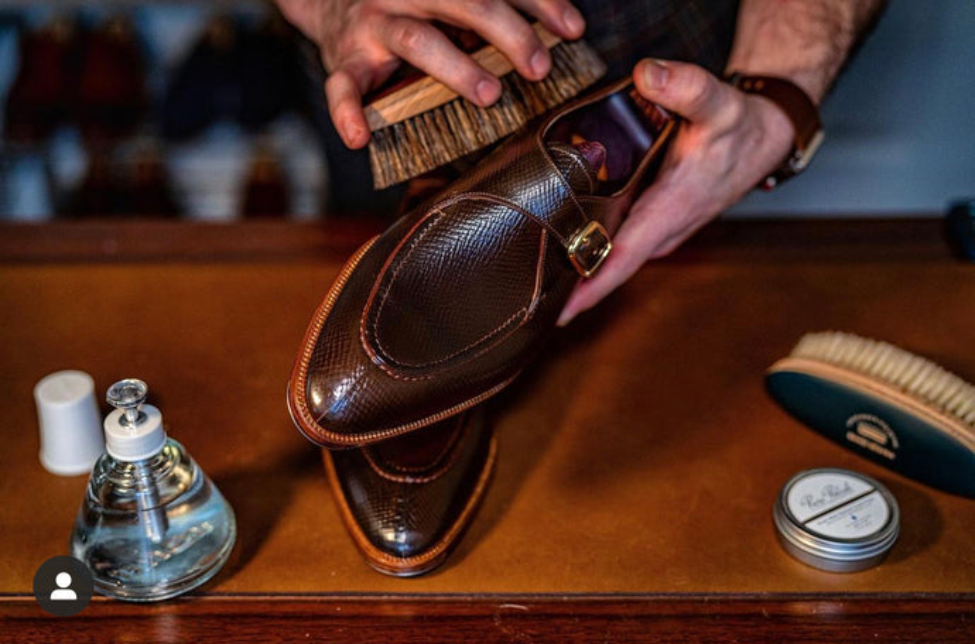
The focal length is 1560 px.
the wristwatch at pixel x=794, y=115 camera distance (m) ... 1.040
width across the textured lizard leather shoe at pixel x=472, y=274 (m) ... 0.098
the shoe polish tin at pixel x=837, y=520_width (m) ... 0.070
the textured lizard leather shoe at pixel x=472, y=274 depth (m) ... 0.822
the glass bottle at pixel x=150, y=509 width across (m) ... 0.078
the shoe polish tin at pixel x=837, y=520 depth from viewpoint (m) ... 0.867
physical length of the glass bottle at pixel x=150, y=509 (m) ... 0.116
